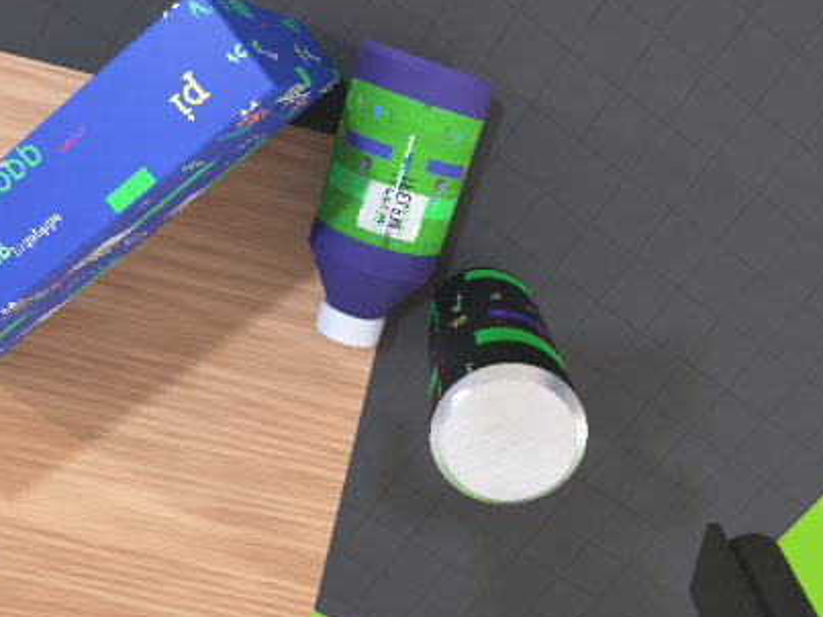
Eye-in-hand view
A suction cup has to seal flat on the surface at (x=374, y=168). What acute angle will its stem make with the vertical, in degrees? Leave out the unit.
18
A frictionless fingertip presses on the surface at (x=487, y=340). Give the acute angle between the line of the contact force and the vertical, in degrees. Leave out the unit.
90
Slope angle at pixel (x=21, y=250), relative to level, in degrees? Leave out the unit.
0
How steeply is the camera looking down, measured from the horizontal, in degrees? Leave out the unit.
72
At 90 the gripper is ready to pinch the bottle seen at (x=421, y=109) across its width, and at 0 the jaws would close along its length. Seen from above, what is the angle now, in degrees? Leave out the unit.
74
